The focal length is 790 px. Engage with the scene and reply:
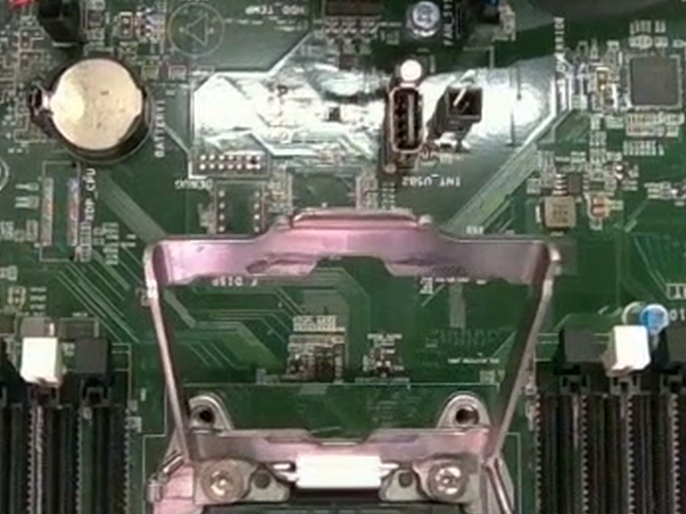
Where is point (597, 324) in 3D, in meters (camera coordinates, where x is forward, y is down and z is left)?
(0.175, 0.015, -0.056)

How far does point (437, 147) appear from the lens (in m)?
0.178

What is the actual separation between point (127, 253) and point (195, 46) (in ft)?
0.160

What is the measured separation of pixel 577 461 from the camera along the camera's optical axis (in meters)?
0.167

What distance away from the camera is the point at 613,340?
0.157m

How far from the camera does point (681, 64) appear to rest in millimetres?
184

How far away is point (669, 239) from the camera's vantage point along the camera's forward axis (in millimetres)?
178

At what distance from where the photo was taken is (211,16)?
179 millimetres

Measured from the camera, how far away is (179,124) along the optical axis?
17.5cm

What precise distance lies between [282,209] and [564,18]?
0.078 m

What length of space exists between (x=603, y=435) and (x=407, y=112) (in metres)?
0.080

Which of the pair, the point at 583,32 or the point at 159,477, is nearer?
the point at 159,477

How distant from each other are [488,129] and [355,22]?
3.8 centimetres

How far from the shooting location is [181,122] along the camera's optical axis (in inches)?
6.90

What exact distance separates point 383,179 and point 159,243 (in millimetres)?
51

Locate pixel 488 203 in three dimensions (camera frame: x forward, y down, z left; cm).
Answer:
(17.7, -1.2, -3.2)

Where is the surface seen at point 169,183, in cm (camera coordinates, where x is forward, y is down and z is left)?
(17.3, -1.6, 3.8)

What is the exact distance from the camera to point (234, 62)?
0.583 feet
